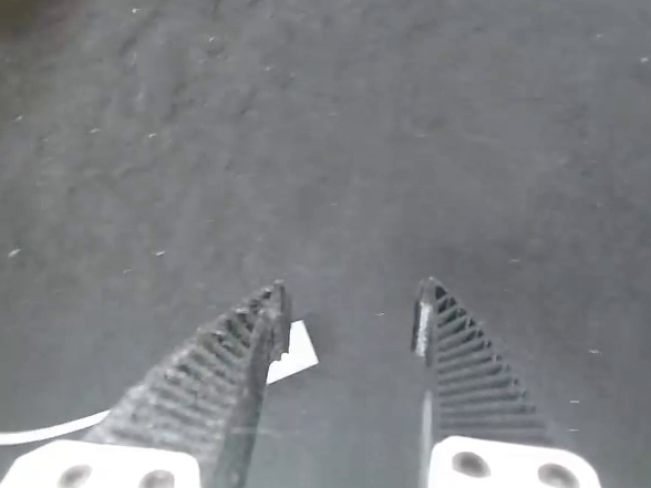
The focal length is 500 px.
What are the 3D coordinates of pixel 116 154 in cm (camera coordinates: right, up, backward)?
(-8.0, 3.5, -19.3)

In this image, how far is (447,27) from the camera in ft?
0.645

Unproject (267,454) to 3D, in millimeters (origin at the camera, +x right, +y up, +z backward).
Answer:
(-23, -83, -201)

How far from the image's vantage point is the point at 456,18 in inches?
7.75

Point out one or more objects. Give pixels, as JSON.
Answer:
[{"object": "small white scrap", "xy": [295, 351]}]

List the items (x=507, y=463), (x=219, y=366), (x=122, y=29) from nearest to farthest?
(x=507, y=463)
(x=219, y=366)
(x=122, y=29)

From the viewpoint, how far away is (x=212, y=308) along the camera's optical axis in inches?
7.76

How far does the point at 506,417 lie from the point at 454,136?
0.133 metres

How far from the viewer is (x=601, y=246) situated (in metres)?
0.203

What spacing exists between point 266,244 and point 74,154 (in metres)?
0.081

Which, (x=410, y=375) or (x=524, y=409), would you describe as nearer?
(x=524, y=409)

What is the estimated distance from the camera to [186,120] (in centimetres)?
19.4

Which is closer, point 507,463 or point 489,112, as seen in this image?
point 507,463

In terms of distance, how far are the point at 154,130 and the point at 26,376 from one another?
0.107m

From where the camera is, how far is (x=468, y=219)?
200 millimetres

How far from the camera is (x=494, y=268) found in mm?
202

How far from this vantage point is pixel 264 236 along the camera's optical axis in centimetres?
19.7

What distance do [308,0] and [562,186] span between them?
12.5 centimetres
